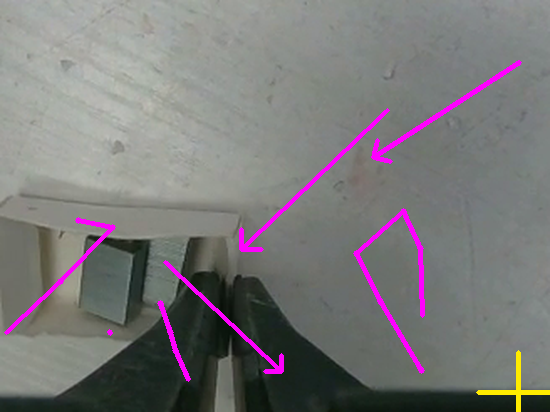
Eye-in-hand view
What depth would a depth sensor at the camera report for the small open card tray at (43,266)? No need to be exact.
~15 centimeters.
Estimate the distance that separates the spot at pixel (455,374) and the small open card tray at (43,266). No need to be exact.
~10 centimeters.
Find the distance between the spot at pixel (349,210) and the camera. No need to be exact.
~15 centimeters.
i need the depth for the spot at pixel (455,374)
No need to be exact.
~16 centimeters.
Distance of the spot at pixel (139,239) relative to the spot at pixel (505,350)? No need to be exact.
~9 centimeters.
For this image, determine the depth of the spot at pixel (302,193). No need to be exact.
~14 centimeters.
